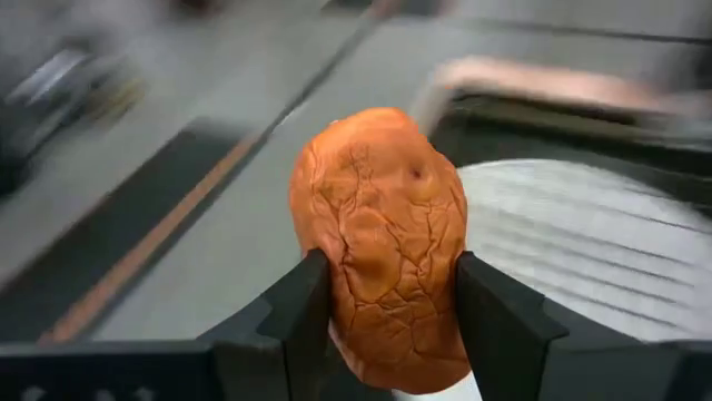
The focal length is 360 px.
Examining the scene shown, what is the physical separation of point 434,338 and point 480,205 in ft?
1.262

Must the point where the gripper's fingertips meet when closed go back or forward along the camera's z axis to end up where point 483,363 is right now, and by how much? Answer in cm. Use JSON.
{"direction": "back", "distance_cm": 2.6}

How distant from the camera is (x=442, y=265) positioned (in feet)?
0.319

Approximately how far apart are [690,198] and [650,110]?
0.548 feet

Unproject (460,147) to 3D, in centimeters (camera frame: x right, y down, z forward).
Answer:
(14.8, -8.3, 53.0)

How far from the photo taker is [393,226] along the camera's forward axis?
0.097 m

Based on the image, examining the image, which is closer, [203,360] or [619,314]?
[203,360]

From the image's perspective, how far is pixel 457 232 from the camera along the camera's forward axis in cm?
10.2

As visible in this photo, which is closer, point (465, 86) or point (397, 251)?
point (397, 251)

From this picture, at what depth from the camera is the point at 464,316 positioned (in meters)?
0.093

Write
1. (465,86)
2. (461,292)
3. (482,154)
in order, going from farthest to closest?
1. (465,86)
2. (482,154)
3. (461,292)

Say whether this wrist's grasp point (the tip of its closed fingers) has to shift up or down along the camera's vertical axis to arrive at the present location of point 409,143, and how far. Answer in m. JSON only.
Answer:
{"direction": "up", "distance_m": 0.036}

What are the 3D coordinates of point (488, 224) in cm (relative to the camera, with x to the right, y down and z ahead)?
(15.8, 2.5, 43.7)

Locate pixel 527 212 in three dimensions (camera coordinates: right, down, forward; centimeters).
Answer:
(20.6, 1.0, 43.9)

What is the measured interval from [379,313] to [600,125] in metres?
0.562

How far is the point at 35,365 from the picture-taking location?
0.035 metres

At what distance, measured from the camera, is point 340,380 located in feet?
1.120

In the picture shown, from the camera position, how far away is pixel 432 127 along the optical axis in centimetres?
56.2

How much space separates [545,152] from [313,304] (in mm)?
512

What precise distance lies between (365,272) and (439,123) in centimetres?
51.2

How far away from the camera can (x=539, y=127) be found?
0.533 meters

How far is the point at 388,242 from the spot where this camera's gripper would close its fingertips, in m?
0.016

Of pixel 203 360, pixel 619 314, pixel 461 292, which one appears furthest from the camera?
pixel 619 314

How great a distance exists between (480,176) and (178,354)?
19.25 inches

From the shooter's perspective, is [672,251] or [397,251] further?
[672,251]

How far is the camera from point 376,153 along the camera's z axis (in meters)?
0.101

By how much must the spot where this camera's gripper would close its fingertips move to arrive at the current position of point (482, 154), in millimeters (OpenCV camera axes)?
(166, -90, 406)
